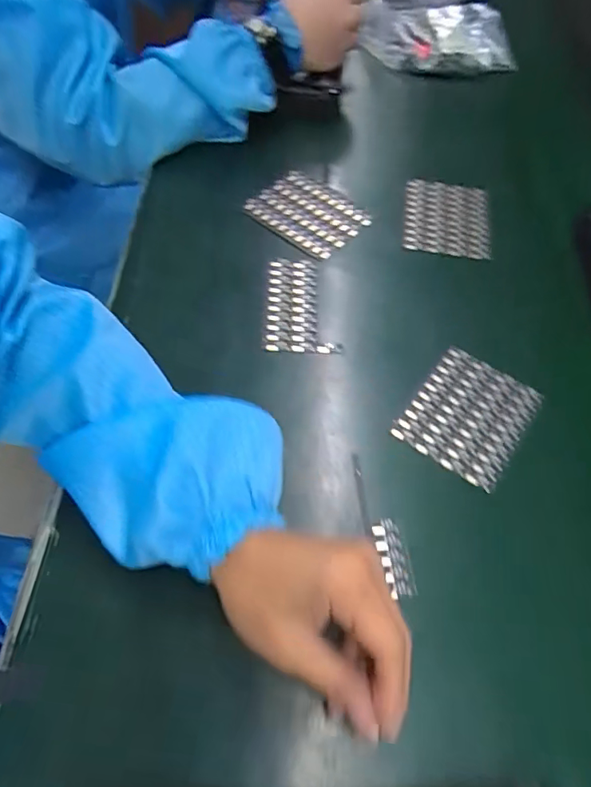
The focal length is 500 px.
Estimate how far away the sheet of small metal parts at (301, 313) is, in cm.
41.5
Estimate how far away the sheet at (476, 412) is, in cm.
37.0
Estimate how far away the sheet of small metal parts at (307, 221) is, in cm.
47.6
